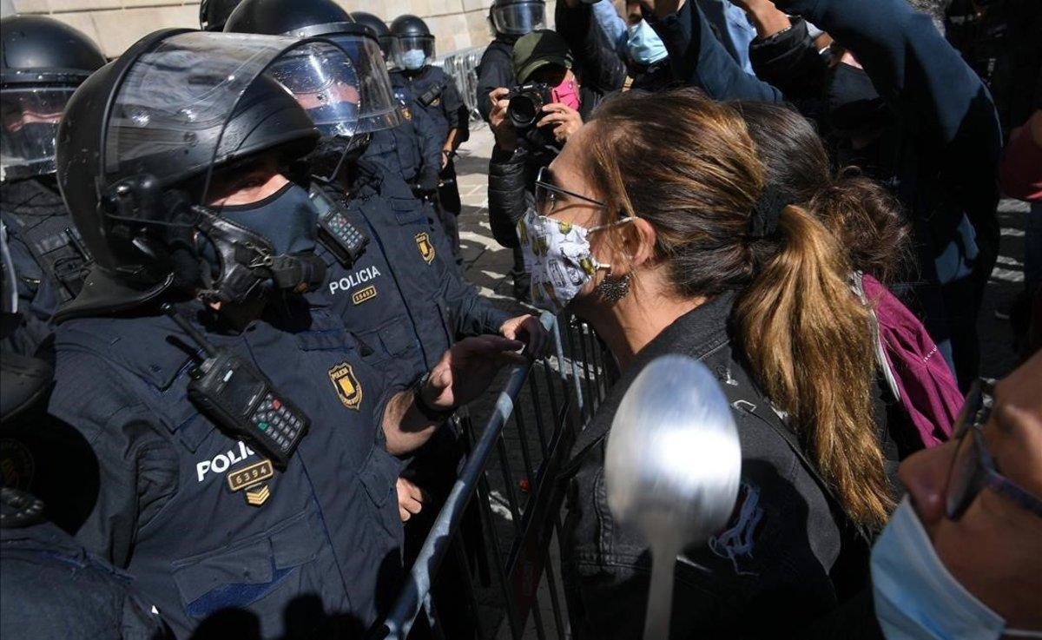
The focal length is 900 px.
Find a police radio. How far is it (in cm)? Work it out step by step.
Position in the image: (241, 399)
Edges: (162, 306), (293, 449)
Size in the image = √((293 − 162)² + (449 − 306)²) = 194 px
Physical size ≈ 18.9 cm
Distance from the camera = focal length × physical size ÷ size in the image = 900 × 18.9 ÷ 194 = 87.7 cm
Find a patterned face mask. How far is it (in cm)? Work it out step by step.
Position in the image: (557, 259)
Edges: (533, 207), (563, 307)
Size in the image = √((563 − 533)² + (307 − 207)²) = 104 px
Physical size ≈ 11.6 cm
Distance from the camera = focal length × physical size ÷ size in the image = 900 × 11.6 ÷ 104 = 100.4 cm
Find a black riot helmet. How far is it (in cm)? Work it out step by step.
Position in the image: (177, 155)
Edges: (56, 317), (265, 37)
Size in the image = √((265 − 56)² + (317 − 37)²) = 349 px
Physical size ≈ 34.8 cm
Distance from the camera = focal length × physical size ÷ size in the image = 900 × 34.8 ÷ 349 = 89.7 cm
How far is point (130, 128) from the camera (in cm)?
87.4
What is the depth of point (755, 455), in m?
0.732
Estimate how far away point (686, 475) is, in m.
0.543
